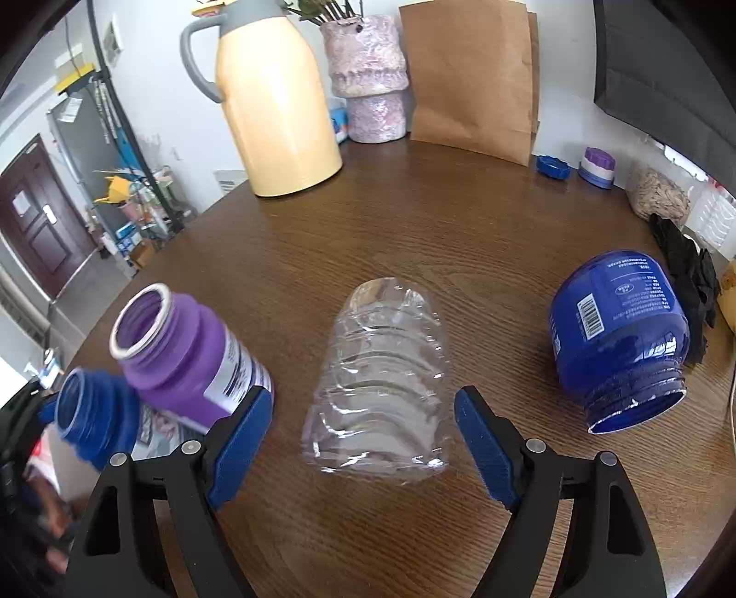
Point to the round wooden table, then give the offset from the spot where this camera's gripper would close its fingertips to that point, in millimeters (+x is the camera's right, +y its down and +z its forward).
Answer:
[414,221], offset (48, -124, 134)

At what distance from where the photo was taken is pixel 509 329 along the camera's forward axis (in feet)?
0.576

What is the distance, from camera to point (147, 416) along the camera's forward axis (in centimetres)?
10.9

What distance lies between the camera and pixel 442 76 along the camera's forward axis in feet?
0.997

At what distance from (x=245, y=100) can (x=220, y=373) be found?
30.6 cm

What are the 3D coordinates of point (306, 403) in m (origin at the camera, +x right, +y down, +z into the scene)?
(-0.036, 0.058, 0.167)

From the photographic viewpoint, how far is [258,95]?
23.6 cm

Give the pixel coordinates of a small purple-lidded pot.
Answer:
(597, 168)

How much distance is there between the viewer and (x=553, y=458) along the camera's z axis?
62 mm

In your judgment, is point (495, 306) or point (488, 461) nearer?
point (488, 461)

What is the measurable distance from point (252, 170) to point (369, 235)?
20.6 centimetres

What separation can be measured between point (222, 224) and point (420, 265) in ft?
0.892

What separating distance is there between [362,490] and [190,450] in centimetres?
9.9

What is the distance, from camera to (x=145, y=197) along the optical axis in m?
1.105

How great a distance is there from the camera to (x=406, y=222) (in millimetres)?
265

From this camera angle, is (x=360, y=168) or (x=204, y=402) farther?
(x=360, y=168)

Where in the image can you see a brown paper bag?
(474, 78)

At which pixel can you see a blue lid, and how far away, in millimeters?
(553, 167), 285 millimeters

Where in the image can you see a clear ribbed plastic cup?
[382, 382]

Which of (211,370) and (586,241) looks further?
(586,241)

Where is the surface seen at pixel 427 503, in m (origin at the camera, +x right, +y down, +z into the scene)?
(0.033, 0.101, 0.120)

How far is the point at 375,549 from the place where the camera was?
0.353ft

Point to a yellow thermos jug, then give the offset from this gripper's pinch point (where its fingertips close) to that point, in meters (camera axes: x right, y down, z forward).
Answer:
[276, 101], offset (-0.102, -0.278, 0.120)
